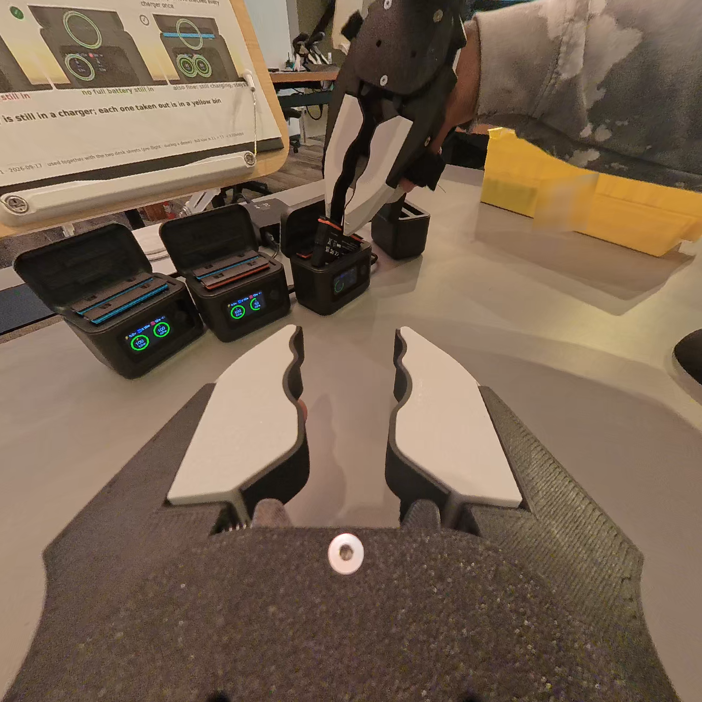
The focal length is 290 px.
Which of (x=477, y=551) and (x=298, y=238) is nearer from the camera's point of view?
(x=477, y=551)

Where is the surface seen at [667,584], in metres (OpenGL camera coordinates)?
(0.149, -0.109, -0.138)

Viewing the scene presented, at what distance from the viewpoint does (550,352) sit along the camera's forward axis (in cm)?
24.9

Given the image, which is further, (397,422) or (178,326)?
(178,326)

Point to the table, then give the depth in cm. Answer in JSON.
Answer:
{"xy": [532, 342], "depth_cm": 26.0}

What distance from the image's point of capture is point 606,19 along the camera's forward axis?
17.8cm

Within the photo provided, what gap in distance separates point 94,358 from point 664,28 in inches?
17.60

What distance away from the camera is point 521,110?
0.716ft

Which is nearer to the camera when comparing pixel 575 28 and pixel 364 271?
pixel 575 28

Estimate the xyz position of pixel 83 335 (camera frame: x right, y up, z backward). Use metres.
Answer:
(-0.184, 0.010, -0.203)

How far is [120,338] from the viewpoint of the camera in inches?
8.26

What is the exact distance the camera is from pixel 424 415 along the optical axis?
0.267ft

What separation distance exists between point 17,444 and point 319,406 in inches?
7.78

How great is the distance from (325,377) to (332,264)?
102 millimetres

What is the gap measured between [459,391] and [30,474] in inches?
9.92

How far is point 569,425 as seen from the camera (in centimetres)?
19.9

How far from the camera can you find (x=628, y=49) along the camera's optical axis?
0.178m

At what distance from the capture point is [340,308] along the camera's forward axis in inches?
11.70
